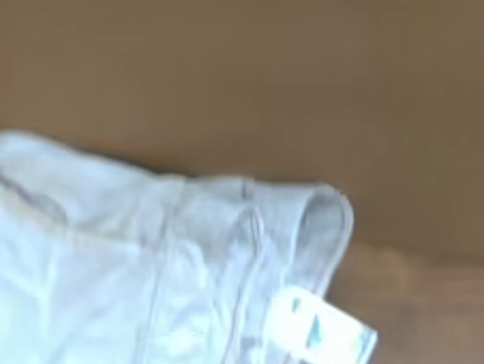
What width must the gripper clear to close on the small white label?
Answer:
3.7 cm.
Looking at this picture, how long is the small white label?
Answer:
6.9 cm.
Estimate the camera's range to the cloth at pixel 95,268.
Answer:
43.8 cm.
